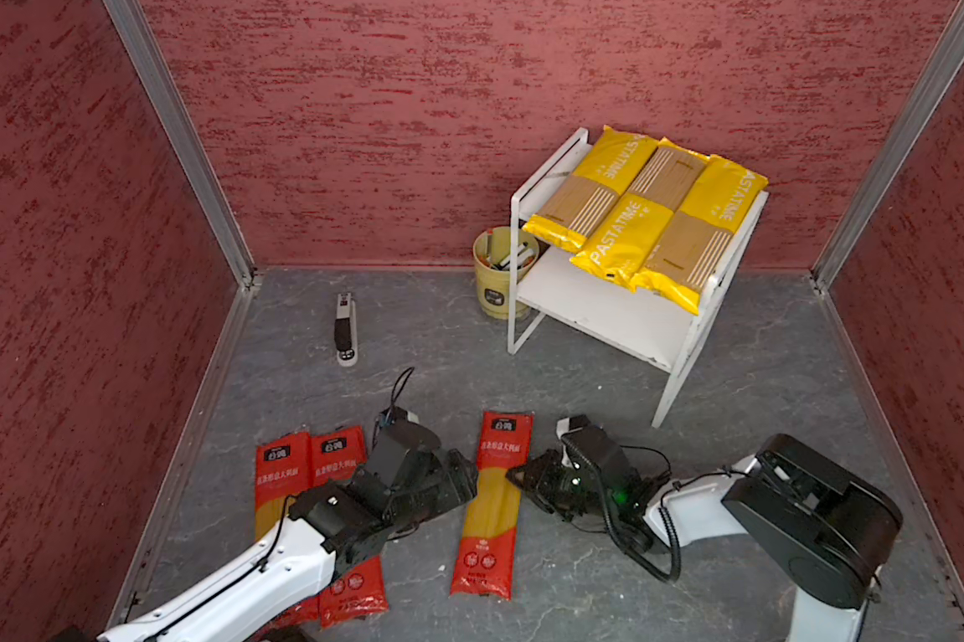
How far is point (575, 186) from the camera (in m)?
0.849
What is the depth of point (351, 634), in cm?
80.6
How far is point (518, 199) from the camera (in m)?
0.830
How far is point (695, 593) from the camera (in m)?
0.850
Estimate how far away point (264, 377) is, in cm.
106.5
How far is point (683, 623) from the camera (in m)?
0.818
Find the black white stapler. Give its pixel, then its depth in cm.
(346, 309), 111.3 cm
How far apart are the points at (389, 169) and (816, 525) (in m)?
0.861
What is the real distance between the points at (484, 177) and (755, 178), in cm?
45.4
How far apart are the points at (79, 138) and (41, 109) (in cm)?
6.8
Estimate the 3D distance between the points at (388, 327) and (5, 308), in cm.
57.7
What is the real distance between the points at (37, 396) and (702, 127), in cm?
101.8
